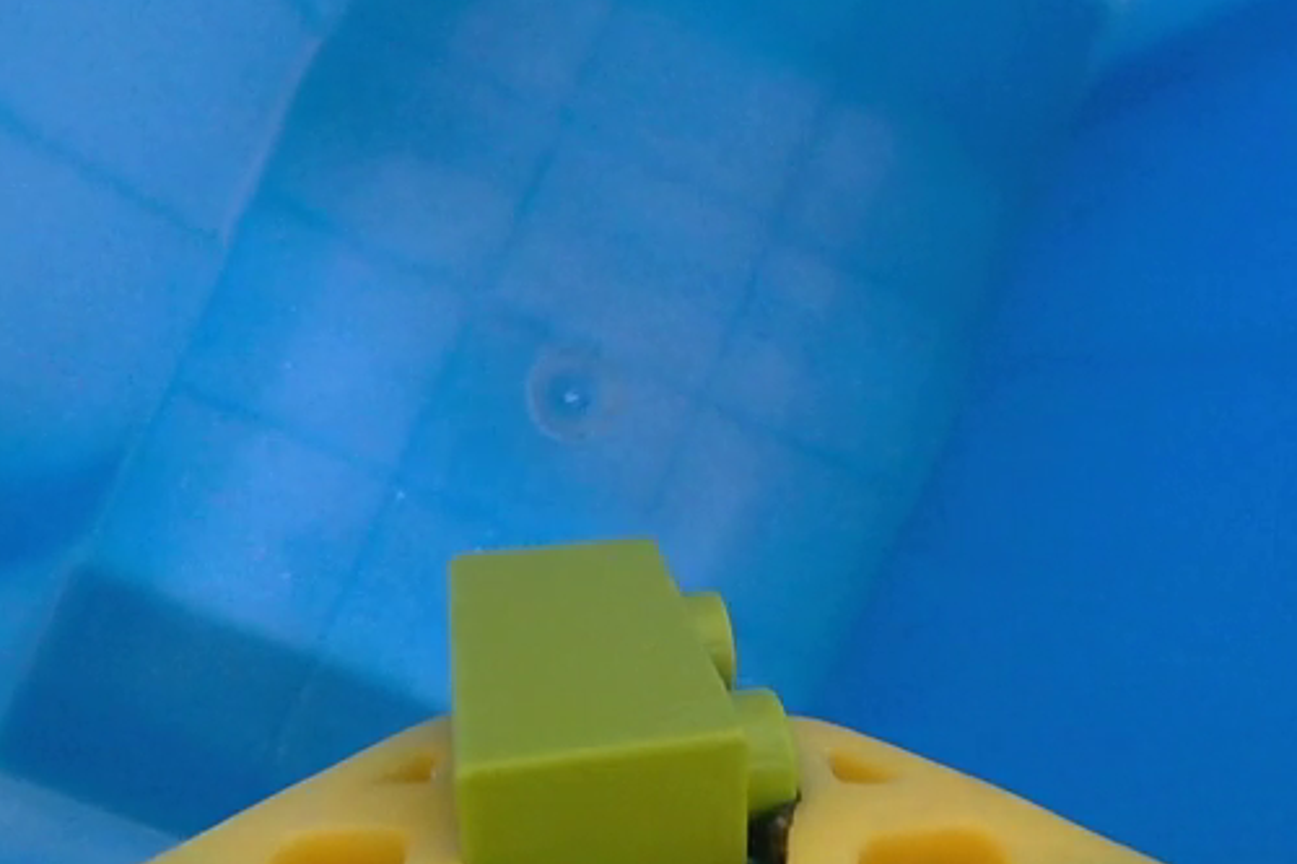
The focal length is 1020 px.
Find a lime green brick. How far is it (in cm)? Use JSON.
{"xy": [590, 753], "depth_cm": 6.0}
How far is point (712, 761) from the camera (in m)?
0.06
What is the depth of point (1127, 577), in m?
0.12
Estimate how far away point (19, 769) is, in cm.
16.1
